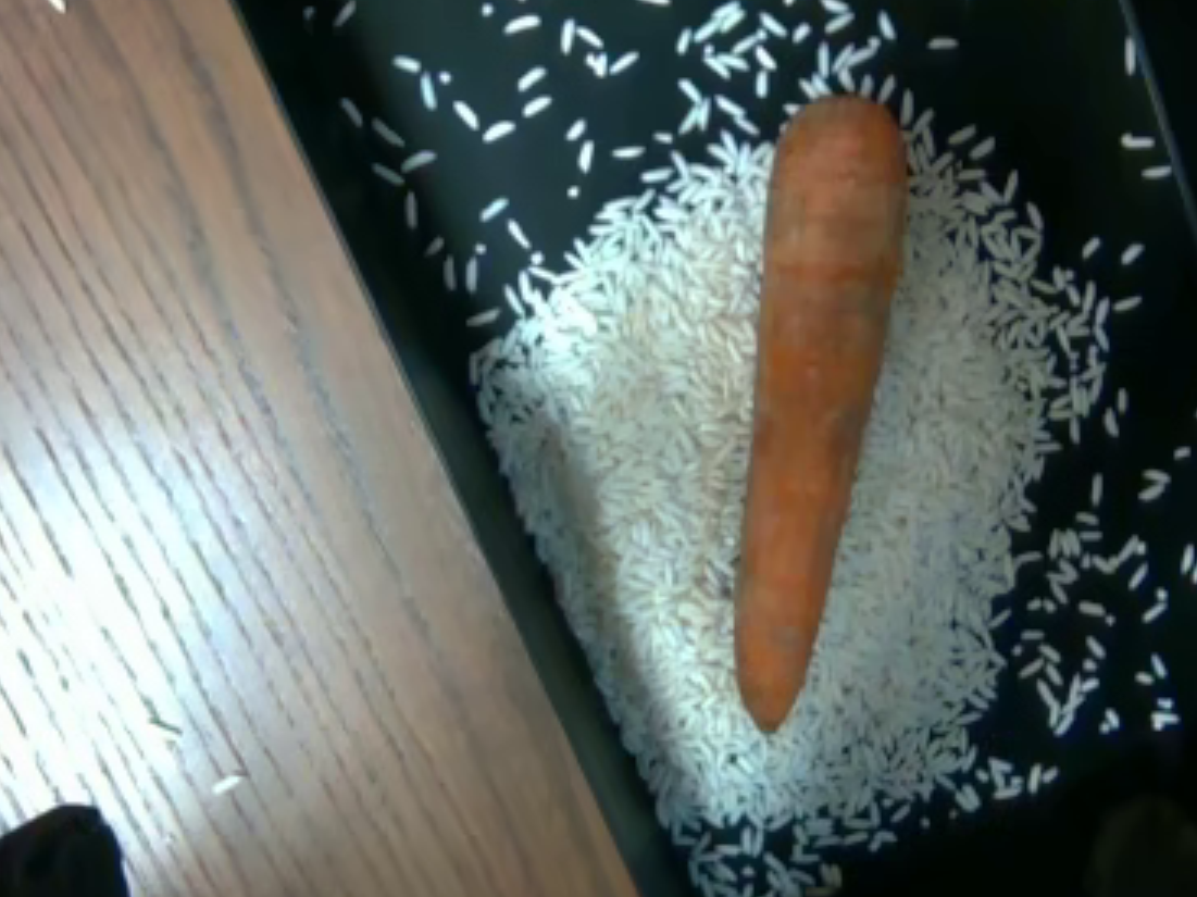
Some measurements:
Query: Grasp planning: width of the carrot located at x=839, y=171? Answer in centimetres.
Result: 2.2 cm
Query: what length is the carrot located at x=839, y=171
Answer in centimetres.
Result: 13.0 cm
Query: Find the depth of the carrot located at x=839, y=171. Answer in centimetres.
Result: 20.2 cm
